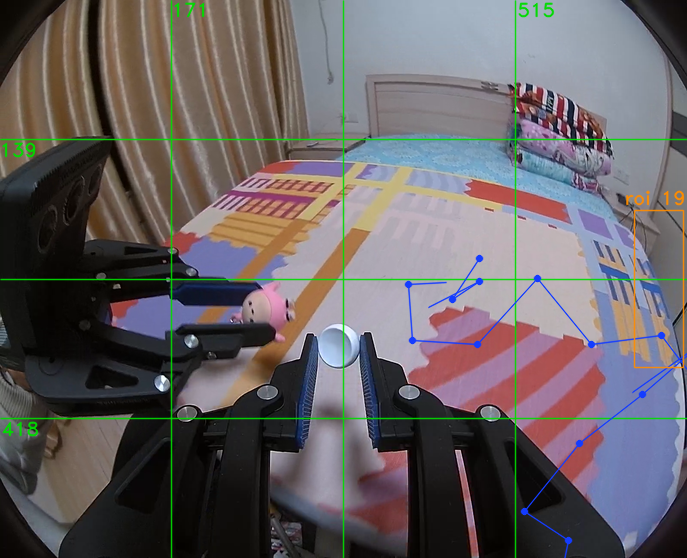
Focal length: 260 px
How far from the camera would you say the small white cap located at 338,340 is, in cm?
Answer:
~12 cm
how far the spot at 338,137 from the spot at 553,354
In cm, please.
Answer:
~208 cm
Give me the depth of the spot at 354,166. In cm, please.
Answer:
~47 cm
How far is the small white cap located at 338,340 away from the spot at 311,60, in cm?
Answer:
~235 cm
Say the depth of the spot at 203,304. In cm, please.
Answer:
~15 cm
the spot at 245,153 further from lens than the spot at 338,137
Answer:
no
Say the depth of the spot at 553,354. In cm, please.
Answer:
~16 cm
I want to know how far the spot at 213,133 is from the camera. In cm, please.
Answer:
~123 cm
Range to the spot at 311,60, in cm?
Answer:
~158 cm
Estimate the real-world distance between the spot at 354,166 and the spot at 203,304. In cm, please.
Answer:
~41 cm
